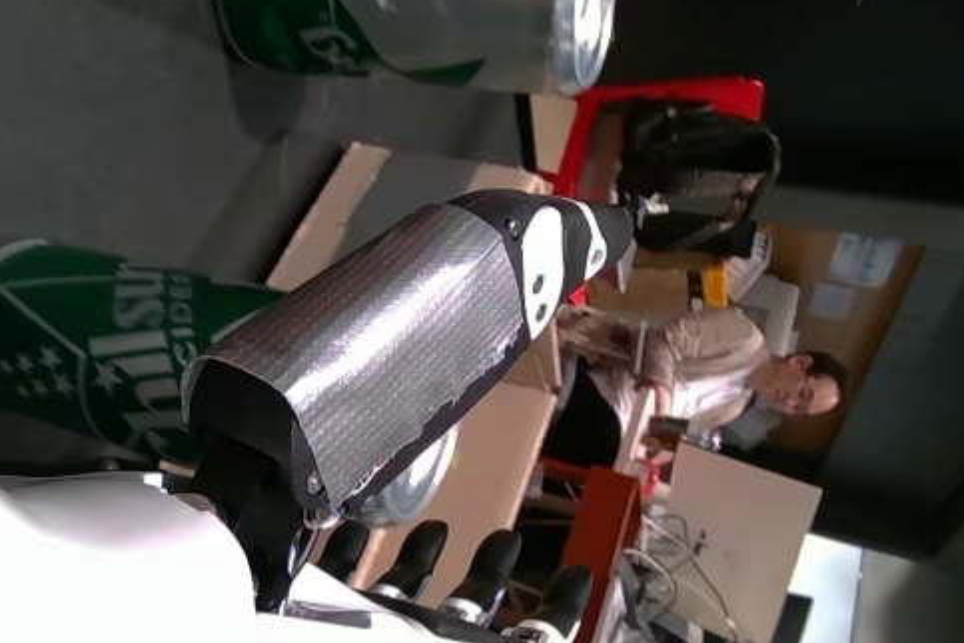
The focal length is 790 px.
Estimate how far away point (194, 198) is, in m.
0.290
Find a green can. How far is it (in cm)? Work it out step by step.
Position in the image: (76, 338)
Opposite edges: (90, 433), (126, 261)
Span in pixels = √((126 − 90)² + (433 − 261)²) = 176 px
Physical span ≈ 4.6 cm
Depth = focal length × physical span / span in pixels = 790 × 4.6 / 176 = 20.6 cm
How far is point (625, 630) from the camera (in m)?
1.533
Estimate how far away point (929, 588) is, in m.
4.486
